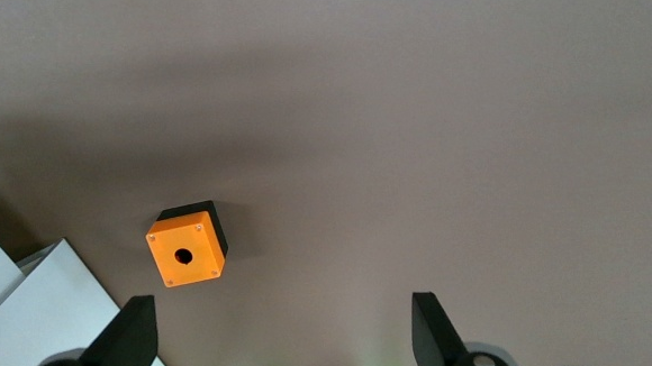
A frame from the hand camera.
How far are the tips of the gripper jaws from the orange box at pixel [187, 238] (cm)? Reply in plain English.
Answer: From the end effector fingertips to the orange box it is 38.7 cm.
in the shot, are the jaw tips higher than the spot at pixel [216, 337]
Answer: Yes.
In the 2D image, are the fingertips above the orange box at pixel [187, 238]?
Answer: No.
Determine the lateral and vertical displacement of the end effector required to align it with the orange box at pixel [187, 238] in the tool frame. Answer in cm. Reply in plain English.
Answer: In gripper coordinates, pointing the fingers straight at the orange box at pixel [187, 238] calls for a shift of 13.6 cm left and 9.7 cm down.
